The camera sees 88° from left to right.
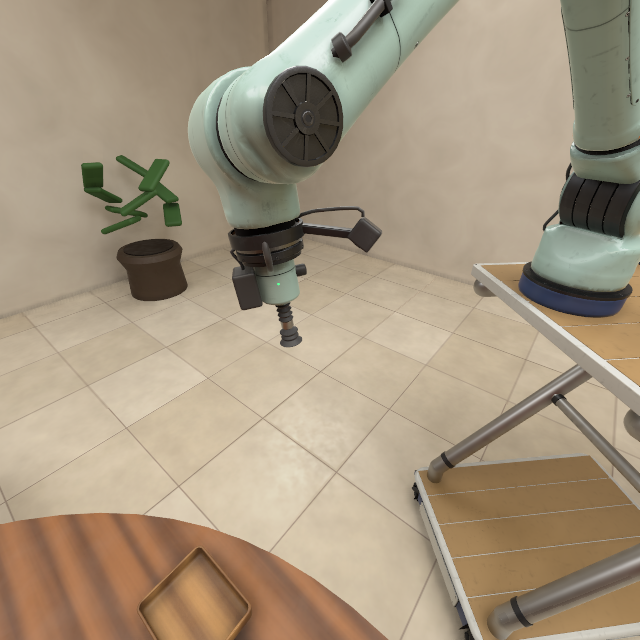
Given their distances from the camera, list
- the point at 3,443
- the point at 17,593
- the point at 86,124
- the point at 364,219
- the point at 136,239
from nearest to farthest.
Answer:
the point at 364,219 < the point at 17,593 < the point at 3,443 < the point at 86,124 < the point at 136,239

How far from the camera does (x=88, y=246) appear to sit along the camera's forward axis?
260.9cm

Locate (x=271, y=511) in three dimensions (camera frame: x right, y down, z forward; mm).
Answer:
(-182, 719, 1235)

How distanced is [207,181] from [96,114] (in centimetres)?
98.9

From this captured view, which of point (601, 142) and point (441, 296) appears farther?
point (441, 296)

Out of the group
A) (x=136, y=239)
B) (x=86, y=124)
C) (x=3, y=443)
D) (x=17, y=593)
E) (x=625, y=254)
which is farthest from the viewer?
(x=136, y=239)

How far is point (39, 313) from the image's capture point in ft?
7.924

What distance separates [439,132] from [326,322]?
5.740 ft

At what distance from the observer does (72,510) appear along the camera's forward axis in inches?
48.37

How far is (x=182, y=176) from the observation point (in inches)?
117.97

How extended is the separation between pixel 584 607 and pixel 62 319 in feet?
9.996

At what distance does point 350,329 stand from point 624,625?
1708mm

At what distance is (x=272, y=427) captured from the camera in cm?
156.5

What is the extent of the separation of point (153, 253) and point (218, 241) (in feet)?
3.750

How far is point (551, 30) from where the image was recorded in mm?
1980

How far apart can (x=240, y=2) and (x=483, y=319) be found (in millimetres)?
3385

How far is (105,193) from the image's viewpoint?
229.9 cm

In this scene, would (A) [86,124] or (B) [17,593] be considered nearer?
(B) [17,593]

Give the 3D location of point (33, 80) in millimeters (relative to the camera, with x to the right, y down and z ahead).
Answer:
(-1800, -1505, 2066)

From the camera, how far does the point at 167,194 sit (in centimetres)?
251.6

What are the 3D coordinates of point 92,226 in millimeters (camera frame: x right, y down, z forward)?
(-1787, -735, 2584)

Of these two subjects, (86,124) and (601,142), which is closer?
(601,142)

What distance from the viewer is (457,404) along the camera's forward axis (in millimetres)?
1705
